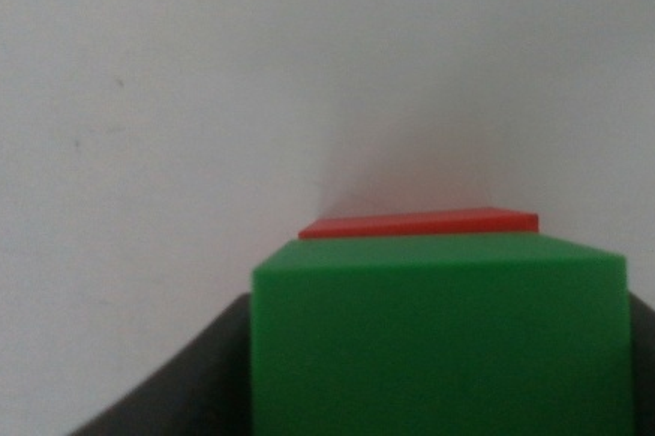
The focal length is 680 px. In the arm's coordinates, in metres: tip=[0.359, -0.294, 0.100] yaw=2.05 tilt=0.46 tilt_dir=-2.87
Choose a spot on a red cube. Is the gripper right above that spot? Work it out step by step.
Red cube: at (421, 222)
Going straight down, the gripper lands at: (442, 332)
Error right in the image ≈ 0.003 m
Error up in the image ≈ 0.019 m
Image right, in the arm's axes = (cos(yaw), sin(yaw)) = (cos(2.05), sin(2.05)) = (-0.461, 0.887)
Image up, in the arm's axes = (-sin(yaw), cos(yaw)) = (-0.887, -0.461)
Move = error right * image right + error up * image up = 0.003 * (-0.461, 0.887) + 0.019 * (-0.887, -0.461) = (-0.018, -0.006) m
Goal = tip + move = (0.359, -0.294) + (-0.018, -0.006) = (0.341, -0.300) m
Length of the move = sqrt((-0.018)^2 + (-0.006)^2) = 0.019 m
Lined up (within 0.02 m)? 0.019 < 0.02, so yes
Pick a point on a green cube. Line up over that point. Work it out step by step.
Green cube: at (441, 345)
Going straight down, the gripper lands at: (442, 332)
Error right in the image ≈ -0.003 m
Error up in the image ≈ 0.003 m
Image right, in the arm's axes = (cos(yaw), sin(yaw)) = (cos(2.05), sin(2.05)) = (-0.461, 0.887)
Image up, in the arm's axes = (-sin(yaw), cos(yaw)) = (-0.887, -0.461)
Move = error right * image right + error up * image up = -0.003 * (-0.461, 0.887) + 0.003 * (-0.887, -0.461) = (-0.001, -0.004) m
Goal = tip + move = (0.359, -0.294) + (-0.001, -0.004) = (0.358, -0.298) m
Length of the move = sqrt((-0.001)^2 + (-0.004)^2) = 0.004 m
Lined up before moving (within 0.02 m)? 0.004 < 0.02, so yes
